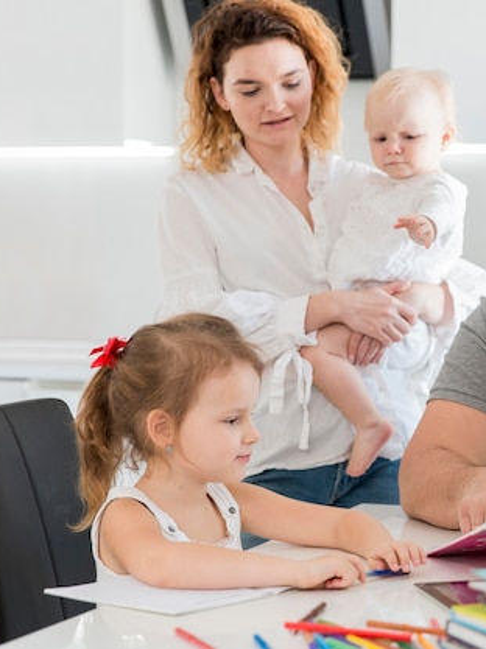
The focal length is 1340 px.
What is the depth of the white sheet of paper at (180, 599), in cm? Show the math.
Edge pixels: (45, 592), (285, 588)
Real size ≈ 24.9 cm
Apparent size = √((285 - 45)² + (592 - 588)²) = 240 px
Distance from the camera = focal length · real size / apparent size = 1340 · 24.9 / 240 = 139.0 cm
